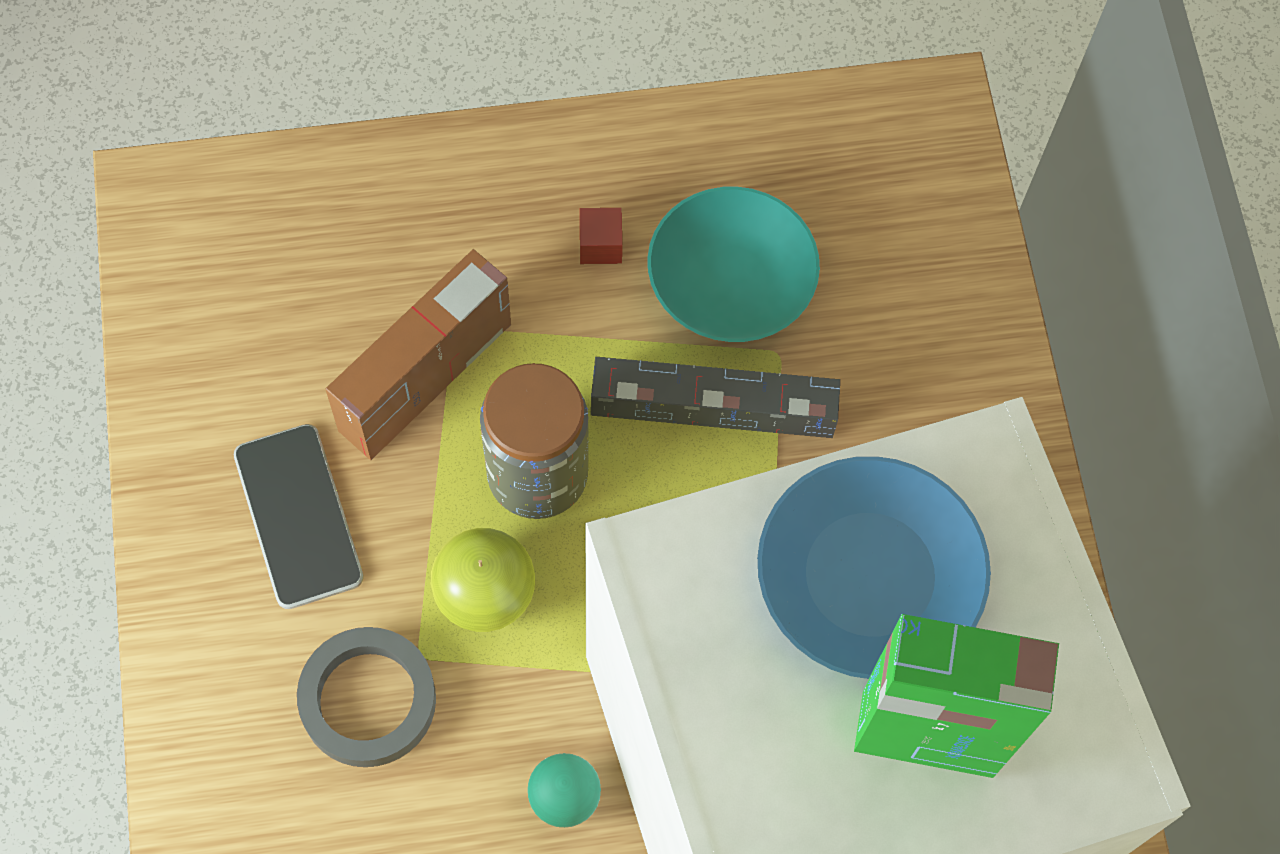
camera range to the jar at <535, 440>	157 cm
depth of the bowl at <733, 264>	179 cm
far object point <506, 82> vs the box at <715, 397>	point <506, 82>
the cube at <600, 235> z-depth	176 cm
